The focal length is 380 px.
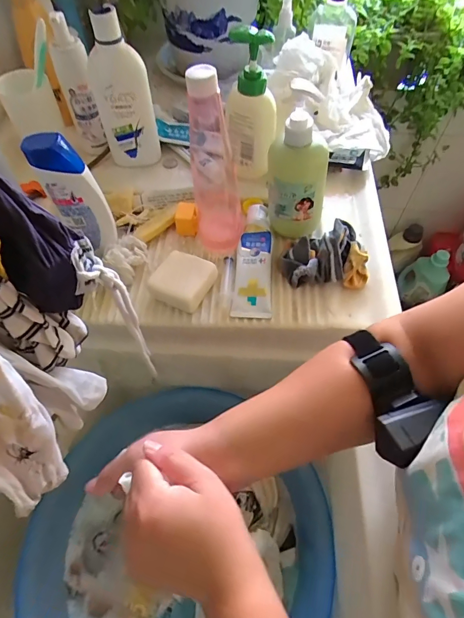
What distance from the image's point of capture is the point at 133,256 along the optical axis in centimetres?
48.1

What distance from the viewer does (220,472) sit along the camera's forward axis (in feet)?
0.96

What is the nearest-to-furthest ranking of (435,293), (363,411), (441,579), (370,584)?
(441,579), (363,411), (370,584), (435,293)

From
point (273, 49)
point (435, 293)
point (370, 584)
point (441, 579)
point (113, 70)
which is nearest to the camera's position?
point (441, 579)

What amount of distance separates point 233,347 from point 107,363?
174 mm

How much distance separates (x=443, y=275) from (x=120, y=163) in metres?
1.31

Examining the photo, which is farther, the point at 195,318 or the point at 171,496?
the point at 195,318

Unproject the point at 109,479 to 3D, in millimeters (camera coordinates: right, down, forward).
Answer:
(-100, 139, 306)

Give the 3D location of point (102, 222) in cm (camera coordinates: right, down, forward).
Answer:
(-16.0, -10.7, 46.3)

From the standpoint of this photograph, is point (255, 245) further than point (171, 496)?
Yes

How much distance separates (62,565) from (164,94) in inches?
31.62

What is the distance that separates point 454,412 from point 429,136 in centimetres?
118.3

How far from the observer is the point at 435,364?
27.9cm

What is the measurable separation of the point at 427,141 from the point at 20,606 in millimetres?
1446

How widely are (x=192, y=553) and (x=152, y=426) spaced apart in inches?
14.11

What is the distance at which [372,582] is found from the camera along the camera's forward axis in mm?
367

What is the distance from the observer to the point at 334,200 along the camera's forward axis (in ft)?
1.78

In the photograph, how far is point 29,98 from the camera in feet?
1.73

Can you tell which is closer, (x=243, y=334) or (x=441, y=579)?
(x=441, y=579)

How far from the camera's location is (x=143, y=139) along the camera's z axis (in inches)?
21.63

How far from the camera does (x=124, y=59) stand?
0.47 metres

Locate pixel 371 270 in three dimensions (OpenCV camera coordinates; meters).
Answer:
(0.172, -0.047, 0.463)

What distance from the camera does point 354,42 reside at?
0.81 m
